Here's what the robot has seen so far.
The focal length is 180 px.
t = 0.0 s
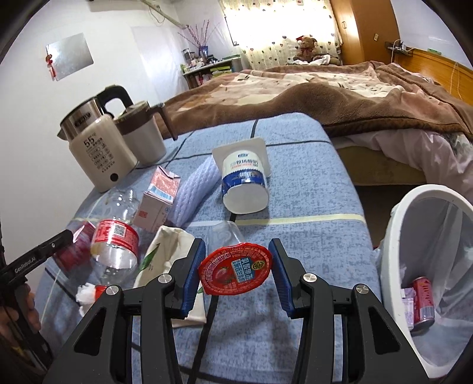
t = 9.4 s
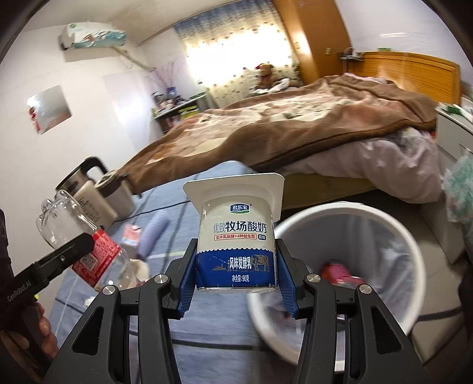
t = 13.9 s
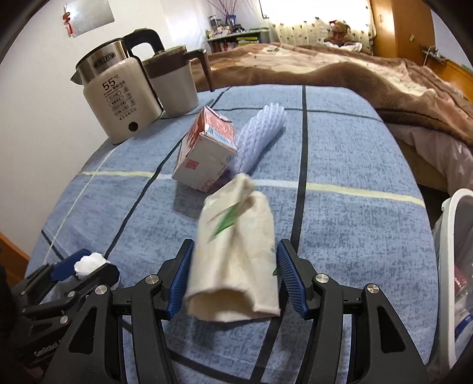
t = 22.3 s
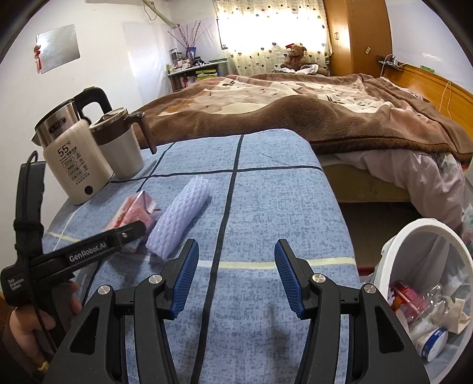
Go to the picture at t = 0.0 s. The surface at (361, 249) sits 5.1 inches from the camera.
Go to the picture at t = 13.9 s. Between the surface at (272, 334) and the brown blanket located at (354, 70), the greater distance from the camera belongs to the brown blanket located at (354, 70).
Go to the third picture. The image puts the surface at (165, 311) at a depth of 2.4 inches.
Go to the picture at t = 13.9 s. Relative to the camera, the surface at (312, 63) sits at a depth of 25.4 inches.
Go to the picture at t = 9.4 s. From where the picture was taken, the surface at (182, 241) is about 12.5 inches away.
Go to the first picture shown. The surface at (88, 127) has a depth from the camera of 10.8 inches.
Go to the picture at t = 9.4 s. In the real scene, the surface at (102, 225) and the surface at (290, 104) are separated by 52.1 inches, point to point.
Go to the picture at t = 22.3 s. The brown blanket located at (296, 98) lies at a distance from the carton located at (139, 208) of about 20.4 inches.
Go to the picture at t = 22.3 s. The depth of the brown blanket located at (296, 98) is 18.5 inches.
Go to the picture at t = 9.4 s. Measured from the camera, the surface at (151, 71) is 84.0 inches away.
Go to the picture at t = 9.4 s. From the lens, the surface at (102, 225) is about 17.8 inches away.
